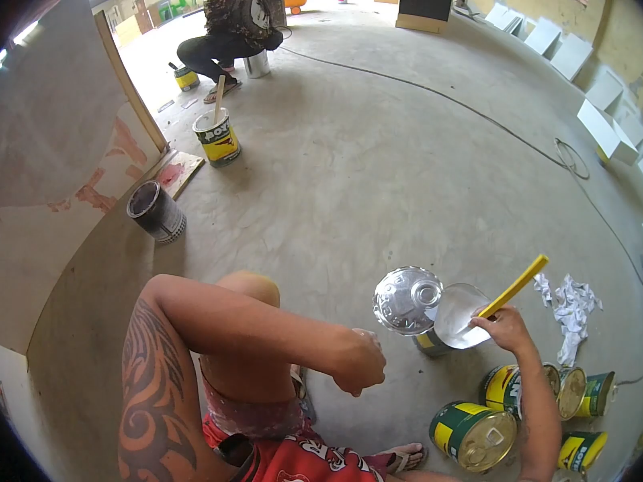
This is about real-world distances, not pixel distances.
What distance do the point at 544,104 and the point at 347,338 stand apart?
263.9cm

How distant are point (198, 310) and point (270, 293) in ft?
0.361

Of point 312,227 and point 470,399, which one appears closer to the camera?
point 470,399

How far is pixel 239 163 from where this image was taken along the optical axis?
0.973 meters

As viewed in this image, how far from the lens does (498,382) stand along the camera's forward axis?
446 millimetres

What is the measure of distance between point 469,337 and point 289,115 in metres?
1.181

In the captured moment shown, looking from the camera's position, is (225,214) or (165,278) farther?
(225,214)

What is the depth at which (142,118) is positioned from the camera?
82.2 centimetres

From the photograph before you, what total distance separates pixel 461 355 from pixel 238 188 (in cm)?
96.7

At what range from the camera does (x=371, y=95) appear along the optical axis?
115.2 cm

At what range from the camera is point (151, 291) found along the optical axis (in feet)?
0.762

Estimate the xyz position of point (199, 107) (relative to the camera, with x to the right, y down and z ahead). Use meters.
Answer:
(-0.787, -0.826, 1.247)

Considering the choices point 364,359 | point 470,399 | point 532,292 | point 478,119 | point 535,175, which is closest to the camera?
point 364,359

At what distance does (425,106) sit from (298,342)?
1322mm

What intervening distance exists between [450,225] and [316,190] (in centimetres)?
49.9

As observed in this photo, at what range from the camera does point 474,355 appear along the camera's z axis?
1.879 feet

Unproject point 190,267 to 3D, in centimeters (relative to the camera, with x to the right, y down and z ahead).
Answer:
(-46.3, 9.6, 78.3)

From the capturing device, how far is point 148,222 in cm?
67.5

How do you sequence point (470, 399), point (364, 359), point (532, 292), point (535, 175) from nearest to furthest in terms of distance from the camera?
point (364, 359), point (470, 399), point (532, 292), point (535, 175)

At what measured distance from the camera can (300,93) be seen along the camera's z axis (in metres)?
1.199

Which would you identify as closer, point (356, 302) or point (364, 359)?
point (364, 359)

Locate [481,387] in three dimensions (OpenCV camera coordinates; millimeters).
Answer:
(457, 438, 512)

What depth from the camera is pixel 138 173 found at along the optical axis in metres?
0.968
